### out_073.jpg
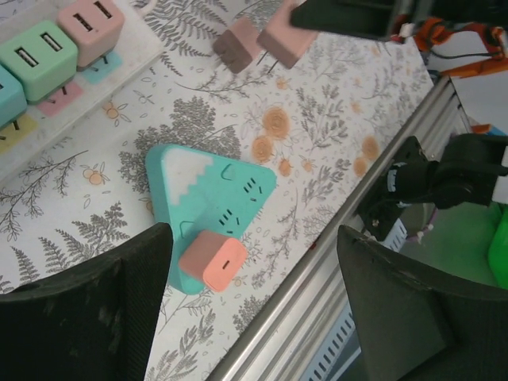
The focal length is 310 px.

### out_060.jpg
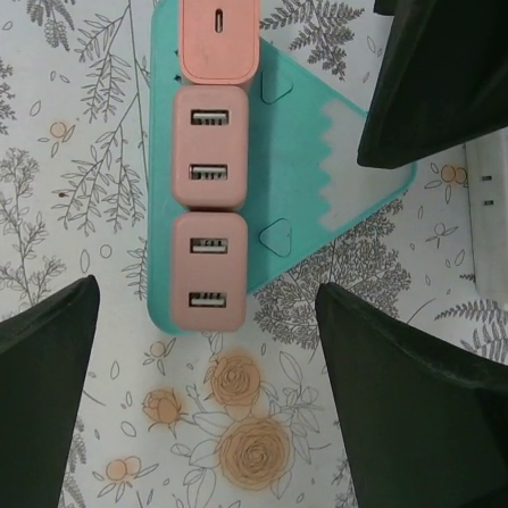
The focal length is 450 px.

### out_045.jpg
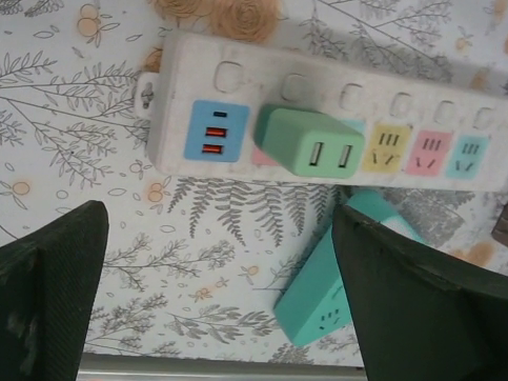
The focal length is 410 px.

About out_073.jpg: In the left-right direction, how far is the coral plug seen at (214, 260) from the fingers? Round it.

left by 3 cm

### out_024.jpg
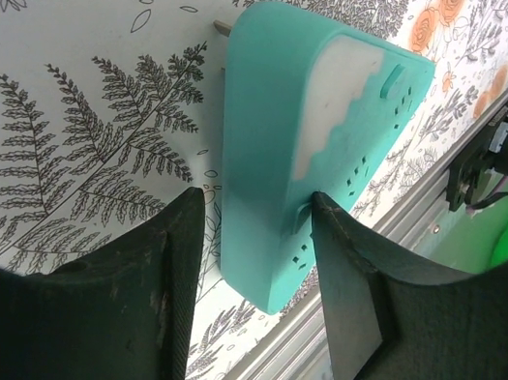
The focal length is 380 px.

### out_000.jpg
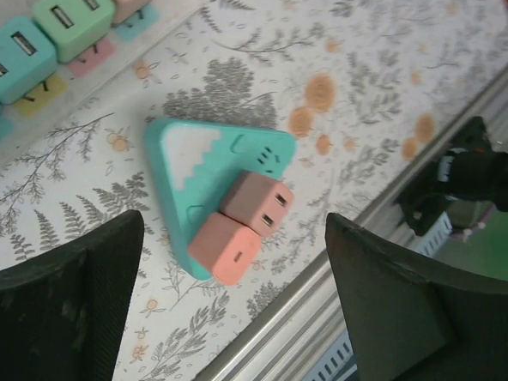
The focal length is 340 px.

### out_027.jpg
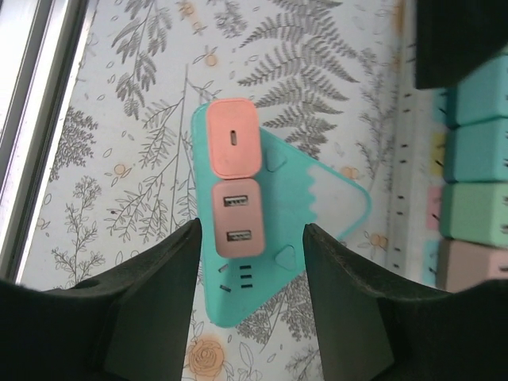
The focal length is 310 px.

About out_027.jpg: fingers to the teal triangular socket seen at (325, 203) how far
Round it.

around 7 cm

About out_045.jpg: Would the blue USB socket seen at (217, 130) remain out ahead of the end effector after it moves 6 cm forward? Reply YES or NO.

YES

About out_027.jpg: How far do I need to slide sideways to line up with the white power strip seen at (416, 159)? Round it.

right by 12 cm

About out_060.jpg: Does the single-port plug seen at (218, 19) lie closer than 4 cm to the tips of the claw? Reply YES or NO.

NO

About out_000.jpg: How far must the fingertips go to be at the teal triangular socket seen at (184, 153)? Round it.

around 11 cm

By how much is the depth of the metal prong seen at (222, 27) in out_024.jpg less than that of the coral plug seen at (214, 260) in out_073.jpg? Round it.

10 cm

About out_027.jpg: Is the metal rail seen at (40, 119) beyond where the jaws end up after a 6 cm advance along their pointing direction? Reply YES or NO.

YES

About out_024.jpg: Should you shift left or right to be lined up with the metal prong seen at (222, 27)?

left

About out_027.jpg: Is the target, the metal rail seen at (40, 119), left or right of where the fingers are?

left

